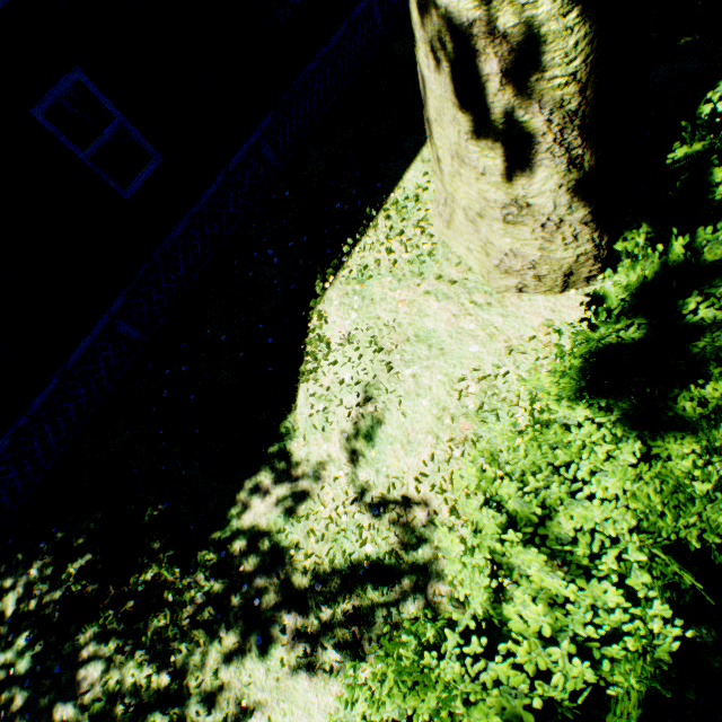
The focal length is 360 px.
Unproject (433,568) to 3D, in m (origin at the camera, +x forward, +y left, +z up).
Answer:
(3.76, -0.76, -2.15)

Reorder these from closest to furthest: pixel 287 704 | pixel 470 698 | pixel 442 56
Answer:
1. pixel 470 698
2. pixel 442 56
3. pixel 287 704

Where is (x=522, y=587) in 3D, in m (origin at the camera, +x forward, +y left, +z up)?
(2.05, -0.92, -1.29)

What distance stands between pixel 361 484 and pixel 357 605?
124cm

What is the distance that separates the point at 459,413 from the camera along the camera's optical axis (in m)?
3.90

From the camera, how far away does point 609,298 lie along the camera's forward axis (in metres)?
2.57

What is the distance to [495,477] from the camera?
238 centimetres

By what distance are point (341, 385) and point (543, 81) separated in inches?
140

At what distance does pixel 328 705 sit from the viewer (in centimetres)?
358

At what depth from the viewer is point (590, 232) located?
3484mm

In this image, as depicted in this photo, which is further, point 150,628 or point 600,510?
point 150,628

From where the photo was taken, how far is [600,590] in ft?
6.26

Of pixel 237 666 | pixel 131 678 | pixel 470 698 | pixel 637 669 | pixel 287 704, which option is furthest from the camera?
pixel 131 678

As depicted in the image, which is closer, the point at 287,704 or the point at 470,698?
the point at 470,698

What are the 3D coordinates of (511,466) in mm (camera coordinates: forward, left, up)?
(2260, -943, -660)

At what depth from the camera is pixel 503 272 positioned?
4176 millimetres

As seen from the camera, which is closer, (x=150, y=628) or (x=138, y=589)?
(x=150, y=628)

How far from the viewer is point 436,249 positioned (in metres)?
5.07

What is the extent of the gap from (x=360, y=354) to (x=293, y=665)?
352 centimetres

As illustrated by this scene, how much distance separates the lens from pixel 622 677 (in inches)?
68.5

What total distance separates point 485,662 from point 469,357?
277 centimetres

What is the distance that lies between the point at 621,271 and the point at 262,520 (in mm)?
4748

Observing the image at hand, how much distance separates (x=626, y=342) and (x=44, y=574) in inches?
337
